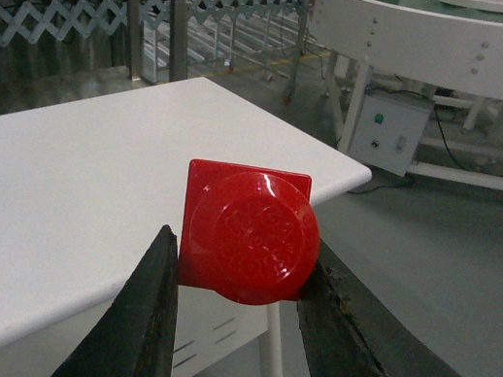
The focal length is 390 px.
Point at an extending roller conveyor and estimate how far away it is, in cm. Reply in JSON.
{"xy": [78, 8], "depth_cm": 166.9}
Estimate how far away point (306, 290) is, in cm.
8.2
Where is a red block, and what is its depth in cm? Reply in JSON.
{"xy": [247, 232], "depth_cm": 8.0}
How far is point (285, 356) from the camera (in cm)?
113.0
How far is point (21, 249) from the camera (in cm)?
44.5
